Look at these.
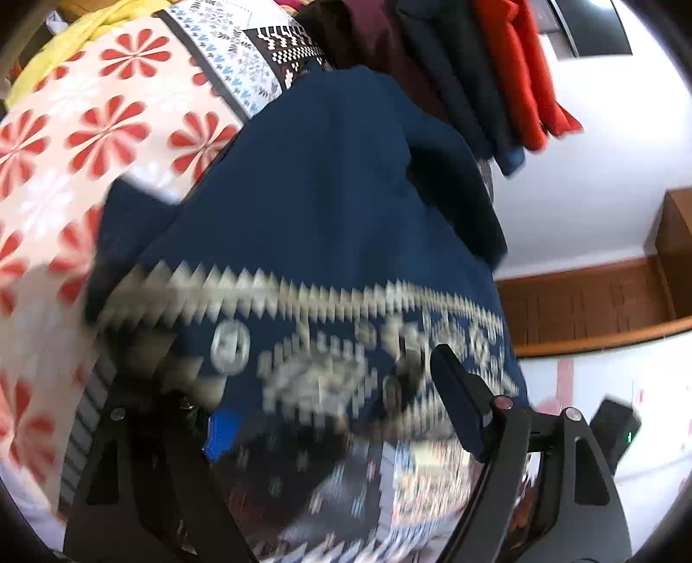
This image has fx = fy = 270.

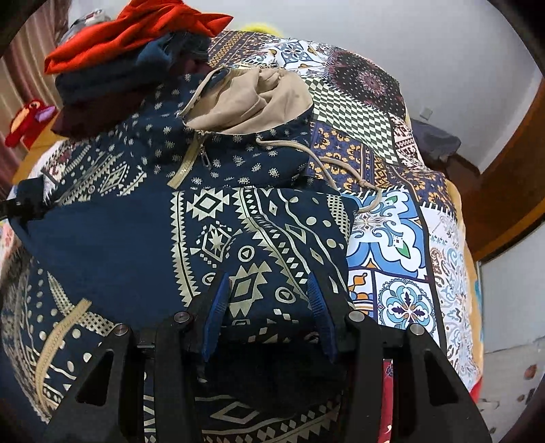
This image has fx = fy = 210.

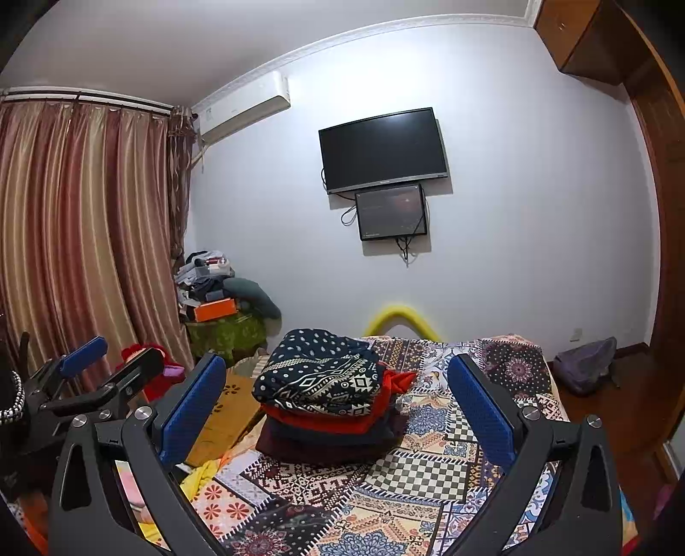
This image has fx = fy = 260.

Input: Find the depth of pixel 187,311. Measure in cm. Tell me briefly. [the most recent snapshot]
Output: Looking through the camera, pixel 187,311 is about 166.7 cm away.
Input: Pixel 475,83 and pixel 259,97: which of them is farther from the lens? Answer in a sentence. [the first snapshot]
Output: Comparing pixel 259,97 and pixel 475,83, the more distant object is pixel 475,83.
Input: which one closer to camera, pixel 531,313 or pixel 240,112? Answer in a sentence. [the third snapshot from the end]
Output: For pixel 531,313 versus pixel 240,112, closer to the camera is pixel 240,112.
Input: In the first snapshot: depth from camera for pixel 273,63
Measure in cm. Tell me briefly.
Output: The distance between the lens and pixel 273,63 is 12.2 cm.
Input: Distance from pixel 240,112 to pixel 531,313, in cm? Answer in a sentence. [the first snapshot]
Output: Measured in 3D, the distance from pixel 531,313 to pixel 240,112 is 244.2 cm.
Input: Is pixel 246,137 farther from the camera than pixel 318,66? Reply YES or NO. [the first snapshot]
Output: NO.
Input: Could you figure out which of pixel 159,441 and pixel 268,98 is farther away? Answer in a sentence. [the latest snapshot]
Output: As for pixel 159,441 and pixel 268,98, the farther away is pixel 268,98.
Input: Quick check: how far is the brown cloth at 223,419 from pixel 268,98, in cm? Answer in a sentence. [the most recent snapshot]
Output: Pixel 268,98 lies at a distance from the brown cloth at 223,419 of about 195.5 cm.
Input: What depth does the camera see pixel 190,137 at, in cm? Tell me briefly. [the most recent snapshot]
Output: Pixel 190,137 appears at a camera distance of 191.8 cm.
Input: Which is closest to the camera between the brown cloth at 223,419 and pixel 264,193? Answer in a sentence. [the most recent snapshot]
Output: Of the brown cloth at 223,419 and pixel 264,193, the shallower in depth is the brown cloth at 223,419.
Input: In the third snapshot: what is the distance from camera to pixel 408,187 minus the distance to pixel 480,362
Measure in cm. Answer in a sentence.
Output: Seen from the camera, pixel 408,187 lies further off than pixel 480,362 by about 68.1 cm.
